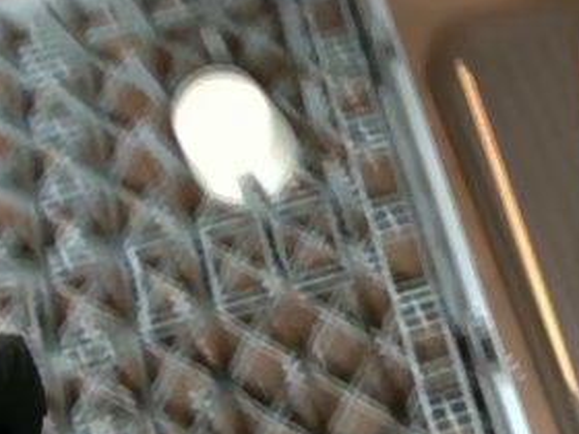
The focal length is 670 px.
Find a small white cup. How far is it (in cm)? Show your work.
Location: (232, 127)
Edge pixels: (202, 71), (263, 192)
Span in pixels = sqrt((263 - 202)^2 + (192 - 71)^2) = 136 px
True span ≈ 8.4 cm
Depth = focal length * true span / span in pixels = 670 * 8.4 / 136 = 41.4 cm
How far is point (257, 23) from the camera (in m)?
0.517
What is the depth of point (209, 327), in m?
0.450
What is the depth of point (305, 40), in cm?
51.1
